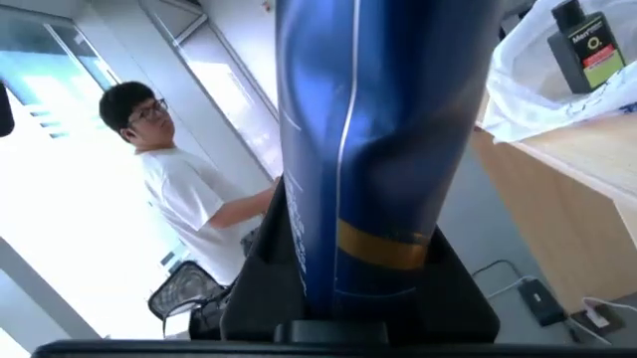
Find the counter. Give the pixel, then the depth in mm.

(587, 149), 380mm

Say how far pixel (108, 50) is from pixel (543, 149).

It's about 3326mm.

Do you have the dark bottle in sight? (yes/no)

Yes

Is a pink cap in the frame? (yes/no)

No

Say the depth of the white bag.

539mm.

